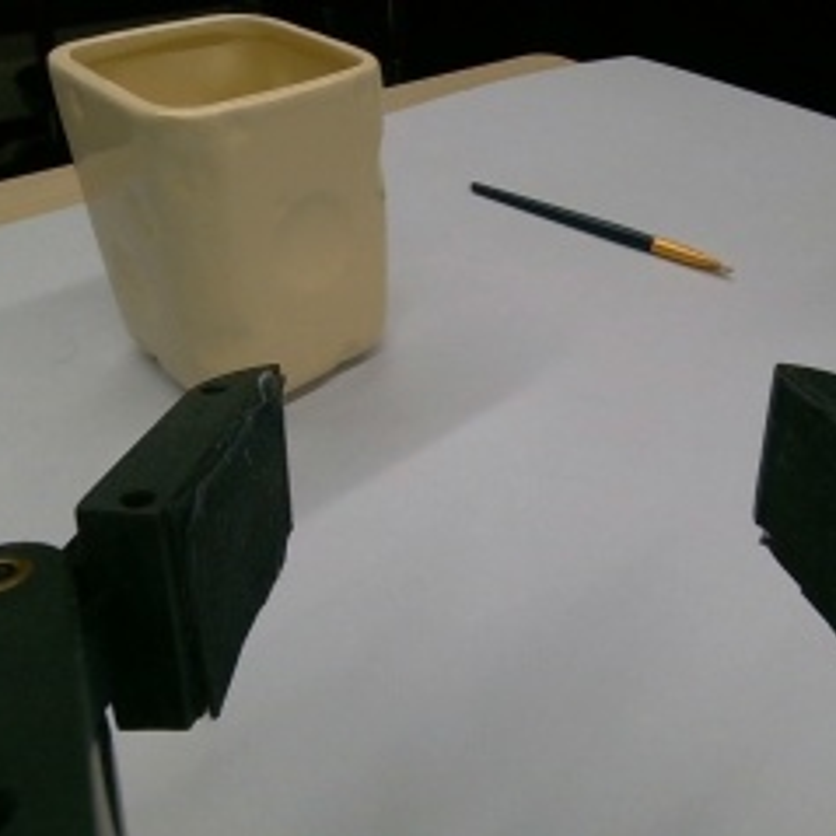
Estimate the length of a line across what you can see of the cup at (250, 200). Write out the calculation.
Real span ≈ 9.7 cm
Edge pixels: (90, 206), (383, 196)
Apparent span = √((383 − 90)² + (206 − 196)²) = 293 px
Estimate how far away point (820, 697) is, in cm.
20.6
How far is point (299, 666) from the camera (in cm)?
20.5
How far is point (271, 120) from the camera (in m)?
0.215
